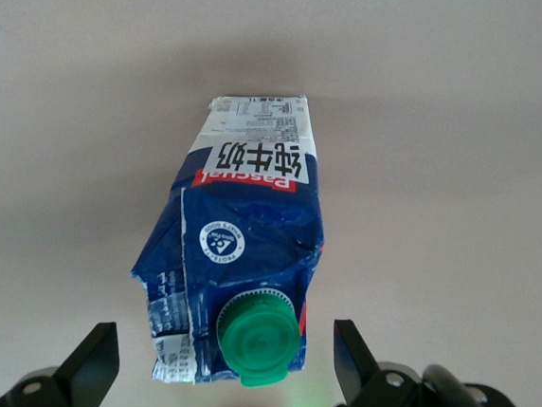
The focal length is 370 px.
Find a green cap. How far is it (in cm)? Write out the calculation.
Pixel: (257, 344)
Opposite edges: (220, 349), (298, 327)
Size in the image = √((298 - 220)² + (349 - 327)²) = 81 px
Real size ≈ 2.9 cm
Distance = focal length · real size / size in the image = 370 · 2.9 / 81 = 13.2 cm
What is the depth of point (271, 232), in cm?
13.9
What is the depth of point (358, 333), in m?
0.134
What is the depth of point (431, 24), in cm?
26.0
